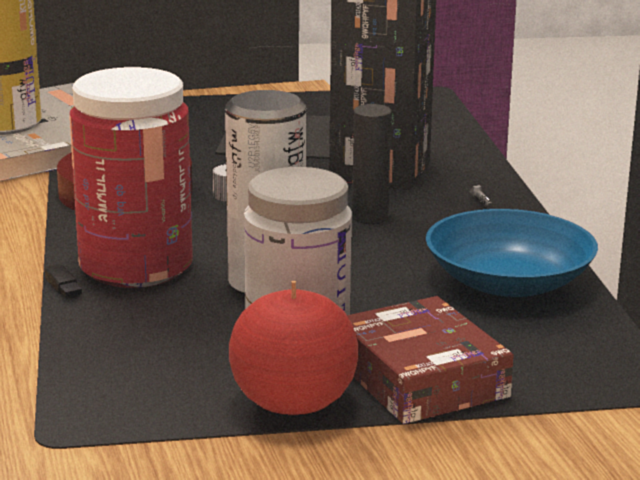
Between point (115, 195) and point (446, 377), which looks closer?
point (446, 377)

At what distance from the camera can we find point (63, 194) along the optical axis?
3.718 feet

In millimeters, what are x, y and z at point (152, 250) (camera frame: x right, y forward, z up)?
(-114, 984, -7)

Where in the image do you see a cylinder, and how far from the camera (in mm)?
(371, 163), 1085 mm

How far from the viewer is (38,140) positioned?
121.7 centimetres

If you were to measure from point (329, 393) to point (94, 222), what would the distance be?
9.72 inches

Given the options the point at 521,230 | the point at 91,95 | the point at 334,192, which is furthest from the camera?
the point at 521,230

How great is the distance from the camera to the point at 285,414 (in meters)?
0.841

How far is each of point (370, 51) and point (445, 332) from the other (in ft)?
1.095

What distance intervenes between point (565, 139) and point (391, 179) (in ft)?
8.006

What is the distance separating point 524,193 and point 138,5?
0.537 metres

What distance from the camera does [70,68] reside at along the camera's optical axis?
1518mm

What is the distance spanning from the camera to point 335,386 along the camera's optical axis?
32.19 inches

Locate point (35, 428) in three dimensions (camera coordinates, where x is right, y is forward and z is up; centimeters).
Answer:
(-16.2, 82.5, -10.7)

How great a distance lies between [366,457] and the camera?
802 millimetres

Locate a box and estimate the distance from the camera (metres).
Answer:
(428, 360), 0.840 metres

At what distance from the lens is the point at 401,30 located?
44.15 inches

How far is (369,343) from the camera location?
0.859m

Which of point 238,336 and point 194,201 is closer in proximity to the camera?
point 238,336
